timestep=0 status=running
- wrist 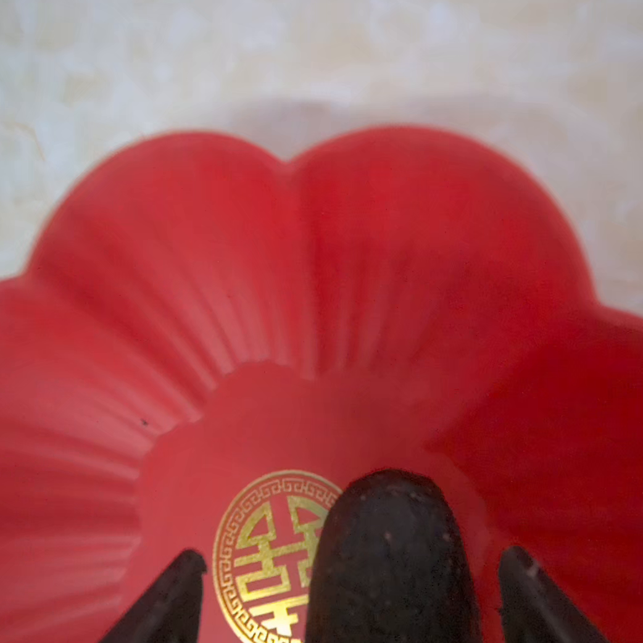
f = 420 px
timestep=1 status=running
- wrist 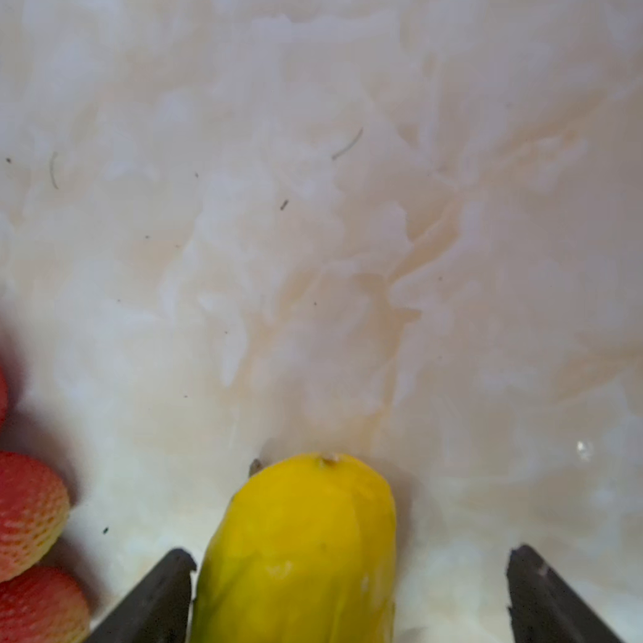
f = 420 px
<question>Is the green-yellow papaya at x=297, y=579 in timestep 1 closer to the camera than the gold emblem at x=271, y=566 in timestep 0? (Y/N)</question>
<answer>Y</answer>
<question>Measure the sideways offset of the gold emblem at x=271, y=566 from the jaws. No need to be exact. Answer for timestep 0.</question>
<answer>left by 1 in</answer>
